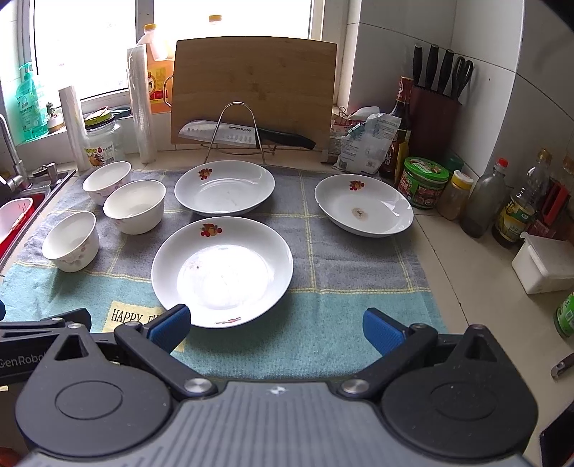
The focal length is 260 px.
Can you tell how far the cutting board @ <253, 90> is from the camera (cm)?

roughly 50.5 centimetres

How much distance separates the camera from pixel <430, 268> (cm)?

roughly 39.1 centimetres

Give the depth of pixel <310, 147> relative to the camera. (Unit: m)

roughly 0.544 metres

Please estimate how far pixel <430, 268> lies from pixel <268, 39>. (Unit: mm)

roughly 557 millimetres

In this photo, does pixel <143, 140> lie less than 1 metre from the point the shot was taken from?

yes

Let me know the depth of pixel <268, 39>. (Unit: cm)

roughly 45.1 centimetres

